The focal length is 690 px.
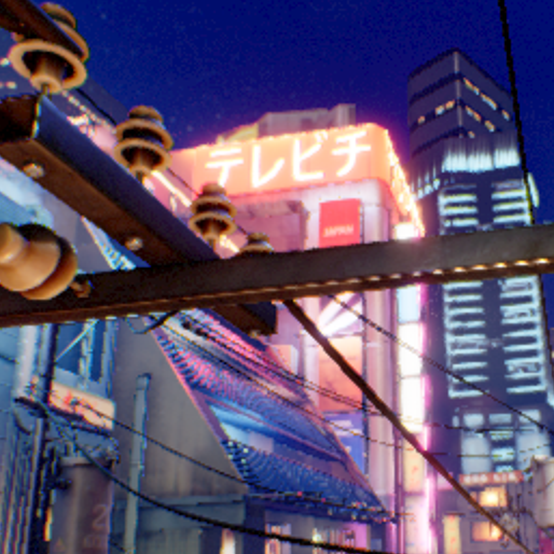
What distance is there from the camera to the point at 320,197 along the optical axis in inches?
1779

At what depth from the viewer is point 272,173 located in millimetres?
47511

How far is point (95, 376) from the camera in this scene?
18.0 meters

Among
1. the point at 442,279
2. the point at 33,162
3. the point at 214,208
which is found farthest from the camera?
the point at 214,208

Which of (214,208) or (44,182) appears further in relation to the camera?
(214,208)

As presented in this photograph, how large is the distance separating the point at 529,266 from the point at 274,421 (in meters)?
25.3

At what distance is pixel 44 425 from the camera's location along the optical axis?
11.7 metres

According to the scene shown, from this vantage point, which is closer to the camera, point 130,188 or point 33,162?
point 33,162

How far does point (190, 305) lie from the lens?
167 cm

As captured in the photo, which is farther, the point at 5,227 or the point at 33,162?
the point at 5,227

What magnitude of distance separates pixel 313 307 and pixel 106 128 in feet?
137

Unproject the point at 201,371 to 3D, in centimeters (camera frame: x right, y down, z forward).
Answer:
(-214, 302, 2220)

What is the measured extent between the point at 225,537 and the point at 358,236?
2546 centimetres

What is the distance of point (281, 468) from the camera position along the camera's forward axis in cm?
2215

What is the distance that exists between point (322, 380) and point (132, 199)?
39.1 meters

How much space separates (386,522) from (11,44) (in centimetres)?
6312

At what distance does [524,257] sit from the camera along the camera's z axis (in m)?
1.38

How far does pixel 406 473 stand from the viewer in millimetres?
38730

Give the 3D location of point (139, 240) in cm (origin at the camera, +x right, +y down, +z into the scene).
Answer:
(-27, -7, 157)

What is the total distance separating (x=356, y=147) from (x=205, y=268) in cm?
4545

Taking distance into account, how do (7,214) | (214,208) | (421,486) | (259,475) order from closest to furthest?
1. (214,208)
2. (7,214)
3. (259,475)
4. (421,486)

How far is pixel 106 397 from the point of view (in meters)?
18.1

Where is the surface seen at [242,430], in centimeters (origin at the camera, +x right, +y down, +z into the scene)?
(-109, 564, 2554)
